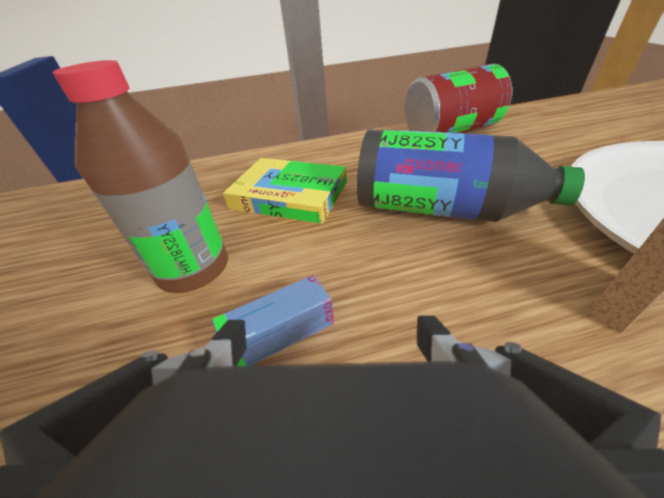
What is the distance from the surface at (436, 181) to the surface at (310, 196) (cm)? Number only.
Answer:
11.2
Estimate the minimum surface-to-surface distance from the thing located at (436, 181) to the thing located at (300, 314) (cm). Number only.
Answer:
9.7
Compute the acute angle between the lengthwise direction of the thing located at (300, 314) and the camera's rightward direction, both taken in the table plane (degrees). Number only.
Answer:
29
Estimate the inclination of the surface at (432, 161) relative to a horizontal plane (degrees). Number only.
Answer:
45
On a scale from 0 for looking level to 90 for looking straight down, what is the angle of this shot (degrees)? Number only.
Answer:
42
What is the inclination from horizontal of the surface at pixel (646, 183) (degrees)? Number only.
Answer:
0
